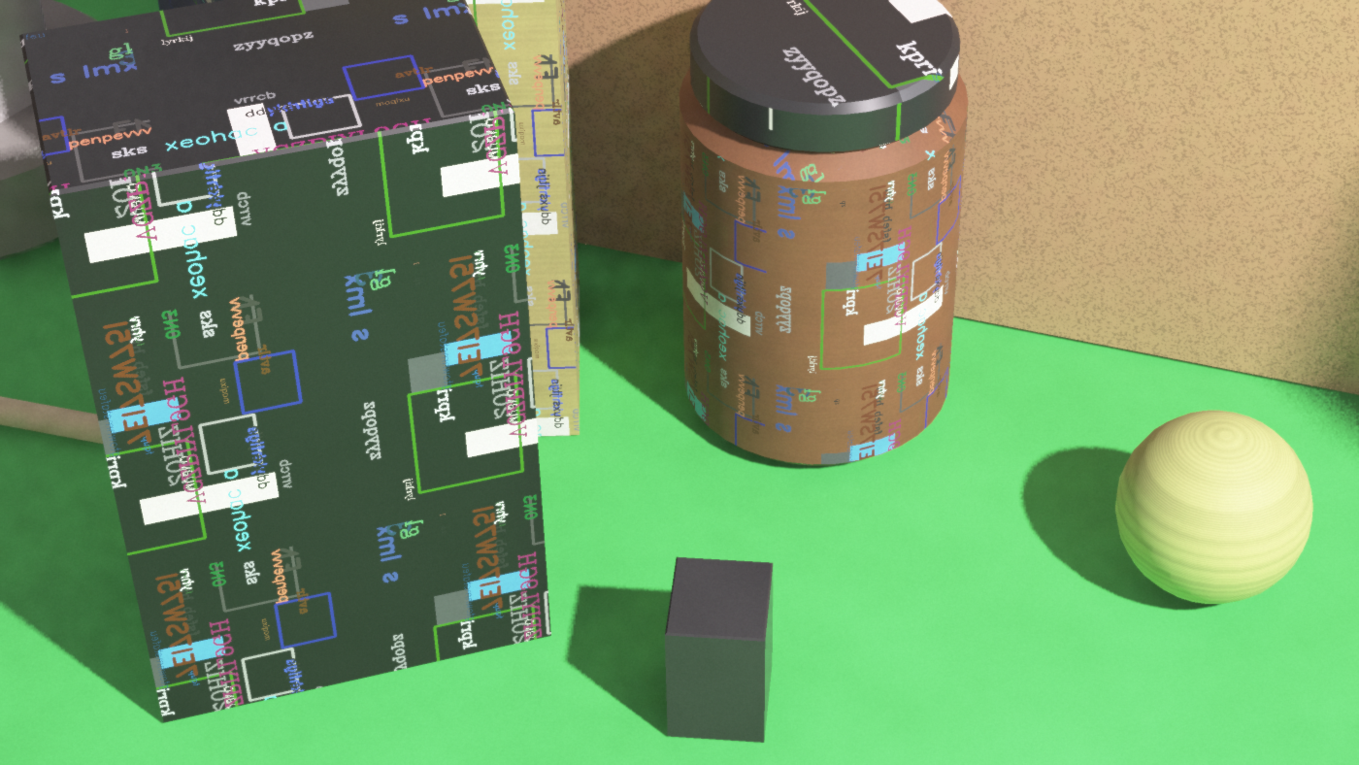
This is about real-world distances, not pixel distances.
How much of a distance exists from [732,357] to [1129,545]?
11.6cm

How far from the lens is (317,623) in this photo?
63.3 centimetres

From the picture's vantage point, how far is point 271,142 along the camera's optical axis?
0.546 m

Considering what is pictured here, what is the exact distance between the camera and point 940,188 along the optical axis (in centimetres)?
65.7

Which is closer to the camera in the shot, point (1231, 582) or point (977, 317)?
point (1231, 582)

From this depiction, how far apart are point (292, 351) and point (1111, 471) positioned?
24.3 cm

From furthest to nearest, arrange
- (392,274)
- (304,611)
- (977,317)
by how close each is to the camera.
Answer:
(977,317) > (304,611) > (392,274)

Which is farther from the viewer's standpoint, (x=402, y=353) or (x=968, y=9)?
(x=968, y=9)

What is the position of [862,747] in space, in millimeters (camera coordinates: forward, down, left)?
(630, 89, -45)

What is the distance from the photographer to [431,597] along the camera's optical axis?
0.639m

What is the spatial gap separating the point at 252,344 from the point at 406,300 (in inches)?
1.39

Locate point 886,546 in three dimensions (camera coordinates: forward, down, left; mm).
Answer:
(684, 43, -55)

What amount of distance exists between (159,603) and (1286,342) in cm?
31.9

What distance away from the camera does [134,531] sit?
0.597 meters

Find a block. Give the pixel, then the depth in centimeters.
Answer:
[719,648], 61.1 centimeters

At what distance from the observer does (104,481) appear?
2.323ft

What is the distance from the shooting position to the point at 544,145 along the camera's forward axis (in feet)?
2.146

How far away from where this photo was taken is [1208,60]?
2.208 feet

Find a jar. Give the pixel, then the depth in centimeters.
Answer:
[820,222], 64.7 centimeters
